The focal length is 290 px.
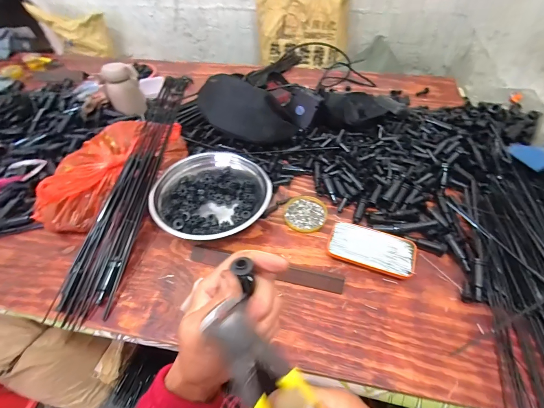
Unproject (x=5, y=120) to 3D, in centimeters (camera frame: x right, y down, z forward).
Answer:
(-72.5, -22.8, 79.7)

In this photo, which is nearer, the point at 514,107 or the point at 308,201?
the point at 308,201

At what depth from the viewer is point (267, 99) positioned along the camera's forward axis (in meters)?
0.658

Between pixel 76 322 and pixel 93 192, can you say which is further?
pixel 93 192

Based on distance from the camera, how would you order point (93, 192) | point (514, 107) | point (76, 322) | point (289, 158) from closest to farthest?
point (76, 322) < point (93, 192) < point (289, 158) < point (514, 107)

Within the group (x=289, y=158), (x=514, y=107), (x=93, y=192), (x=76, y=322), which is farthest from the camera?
(x=514, y=107)

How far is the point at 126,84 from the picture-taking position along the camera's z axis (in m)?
0.759

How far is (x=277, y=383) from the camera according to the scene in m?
0.184

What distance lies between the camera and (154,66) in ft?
3.401

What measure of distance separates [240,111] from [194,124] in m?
0.191

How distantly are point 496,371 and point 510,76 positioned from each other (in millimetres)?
1078

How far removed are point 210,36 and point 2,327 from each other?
1800mm

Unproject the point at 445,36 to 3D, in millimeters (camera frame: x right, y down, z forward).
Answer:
(915, -883, 1542)

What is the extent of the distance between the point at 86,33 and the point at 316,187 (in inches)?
75.44

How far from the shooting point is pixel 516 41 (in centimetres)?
104.5

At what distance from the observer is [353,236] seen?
0.532 metres

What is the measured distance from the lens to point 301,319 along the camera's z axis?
0.454 m

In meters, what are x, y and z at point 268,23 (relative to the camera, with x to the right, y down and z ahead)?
(-0.021, -0.961, 1.557)

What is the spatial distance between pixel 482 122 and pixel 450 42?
1.197 metres

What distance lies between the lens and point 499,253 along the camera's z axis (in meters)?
0.505

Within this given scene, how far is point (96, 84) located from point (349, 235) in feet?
2.626

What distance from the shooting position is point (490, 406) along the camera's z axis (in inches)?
14.82

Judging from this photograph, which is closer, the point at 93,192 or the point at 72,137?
the point at 93,192
